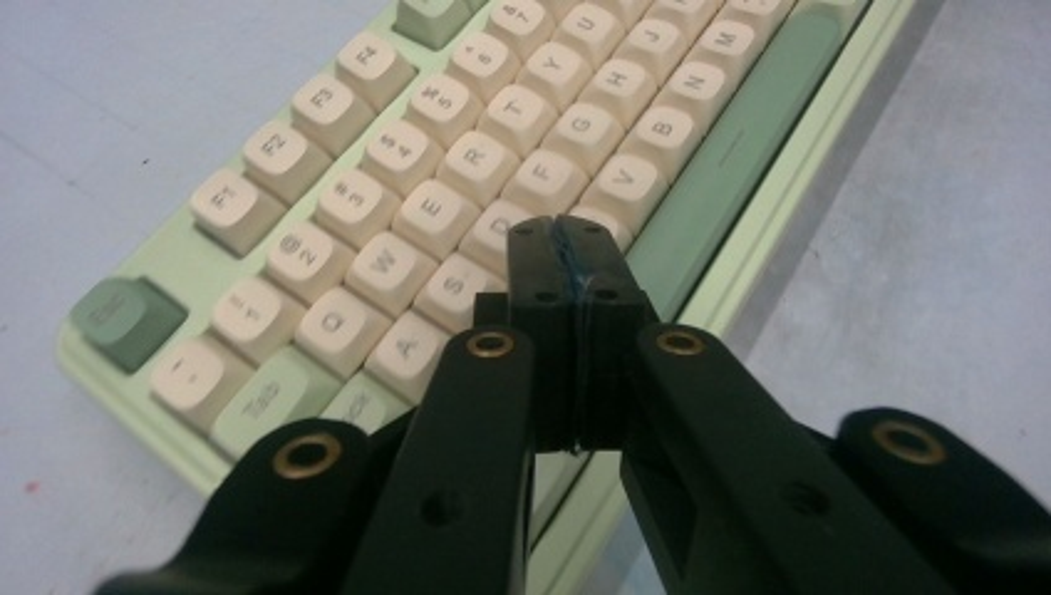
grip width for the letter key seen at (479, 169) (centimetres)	1.6
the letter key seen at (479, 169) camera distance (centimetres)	14.2
